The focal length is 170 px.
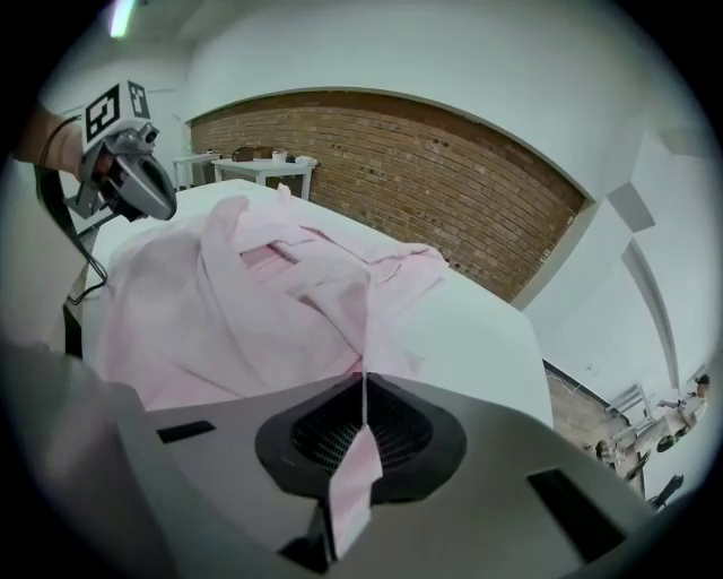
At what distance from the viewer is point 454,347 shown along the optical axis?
0.22 m

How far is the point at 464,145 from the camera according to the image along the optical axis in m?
0.81

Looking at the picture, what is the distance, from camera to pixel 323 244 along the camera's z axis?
1.002ft

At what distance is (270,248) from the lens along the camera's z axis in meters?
0.26

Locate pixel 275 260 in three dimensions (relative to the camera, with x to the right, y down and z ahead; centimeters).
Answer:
(-13.9, -4.9, 24.2)

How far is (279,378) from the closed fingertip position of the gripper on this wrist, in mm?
79

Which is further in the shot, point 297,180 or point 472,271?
point 297,180

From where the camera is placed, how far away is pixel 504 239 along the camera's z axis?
1015 millimetres

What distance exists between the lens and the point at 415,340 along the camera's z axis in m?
0.21

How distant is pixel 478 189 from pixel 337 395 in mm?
1387

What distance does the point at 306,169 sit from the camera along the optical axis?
1.24m

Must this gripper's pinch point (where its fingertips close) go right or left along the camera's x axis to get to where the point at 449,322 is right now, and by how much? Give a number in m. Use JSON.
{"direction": "right", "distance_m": 0.142}

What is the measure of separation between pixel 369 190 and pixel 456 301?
127.8 cm

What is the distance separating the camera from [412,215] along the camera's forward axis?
4.041ft

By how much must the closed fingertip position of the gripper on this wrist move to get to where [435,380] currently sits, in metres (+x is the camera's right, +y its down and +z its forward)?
(0.089, 0.050, 0.072)

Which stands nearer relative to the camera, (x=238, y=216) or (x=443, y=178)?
(x=238, y=216)

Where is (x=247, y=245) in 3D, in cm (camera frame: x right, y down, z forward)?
(-19.2, -7.6, 24.1)

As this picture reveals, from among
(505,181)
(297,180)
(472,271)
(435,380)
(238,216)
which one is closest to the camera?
(435,380)

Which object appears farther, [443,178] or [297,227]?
[443,178]

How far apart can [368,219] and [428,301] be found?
1.29 metres

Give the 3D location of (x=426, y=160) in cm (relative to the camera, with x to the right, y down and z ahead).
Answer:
(42.4, -92.5, 97.5)

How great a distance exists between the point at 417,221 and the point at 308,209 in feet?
3.41

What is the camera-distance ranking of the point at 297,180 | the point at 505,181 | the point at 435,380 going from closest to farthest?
1. the point at 435,380
2. the point at 505,181
3. the point at 297,180

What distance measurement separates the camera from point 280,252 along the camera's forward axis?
0.26m

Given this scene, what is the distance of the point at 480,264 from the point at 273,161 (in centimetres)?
196.5

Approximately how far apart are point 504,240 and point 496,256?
135mm

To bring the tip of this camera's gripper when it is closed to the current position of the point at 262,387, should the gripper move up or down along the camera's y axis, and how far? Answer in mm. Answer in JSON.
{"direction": "down", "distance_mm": 30}
